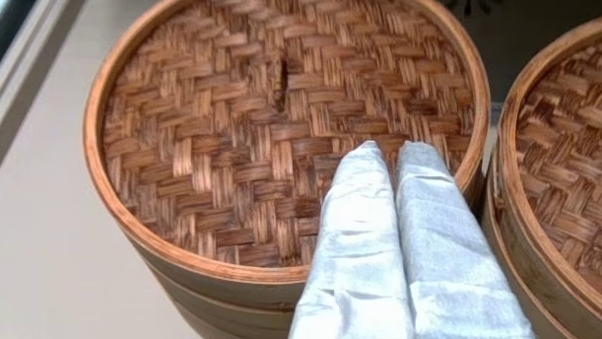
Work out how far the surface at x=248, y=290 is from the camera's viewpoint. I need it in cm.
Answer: 36.8 cm.
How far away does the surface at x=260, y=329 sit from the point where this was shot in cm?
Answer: 40.7 cm.
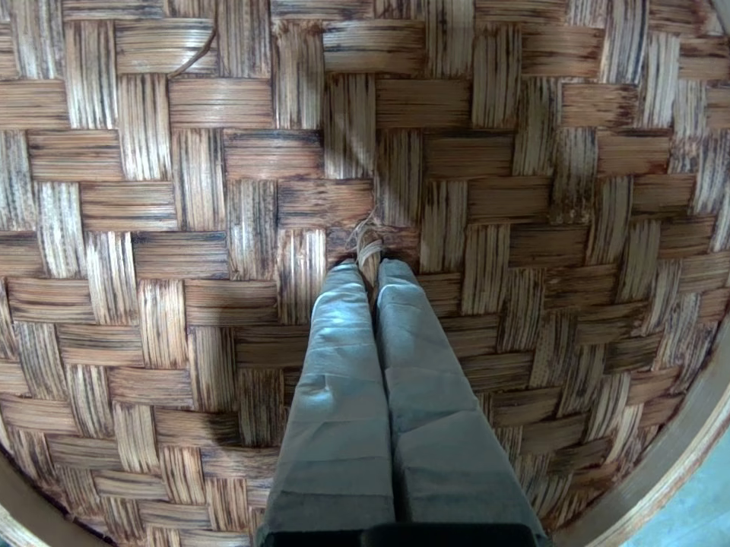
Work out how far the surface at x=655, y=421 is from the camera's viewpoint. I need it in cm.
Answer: 17.1 cm.
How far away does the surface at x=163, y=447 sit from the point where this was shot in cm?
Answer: 14.5 cm.
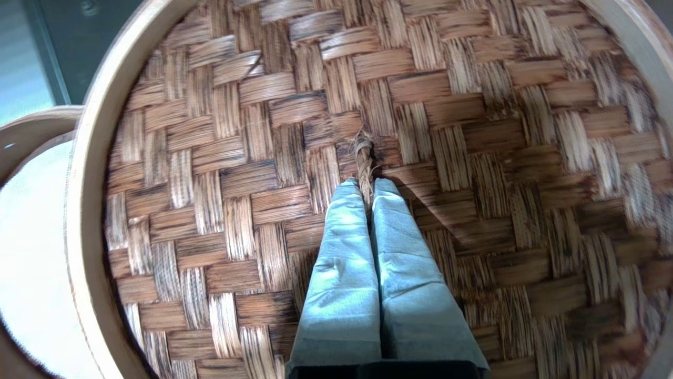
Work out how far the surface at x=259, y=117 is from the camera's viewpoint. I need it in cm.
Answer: 16.9 cm.
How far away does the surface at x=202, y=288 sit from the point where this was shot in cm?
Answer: 16.9 cm.
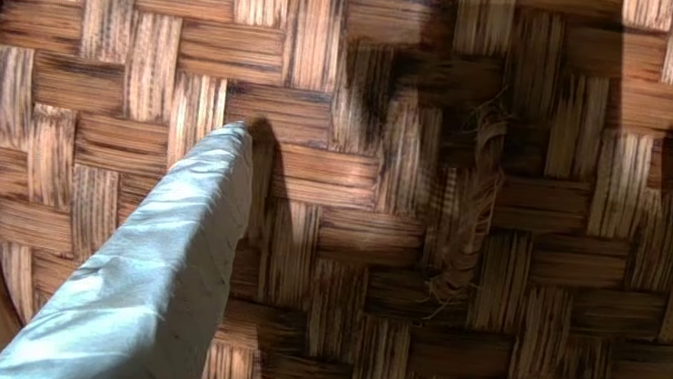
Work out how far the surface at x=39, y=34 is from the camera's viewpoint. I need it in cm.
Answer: 16.6 cm.
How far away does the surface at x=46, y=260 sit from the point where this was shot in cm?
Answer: 18.2 cm.
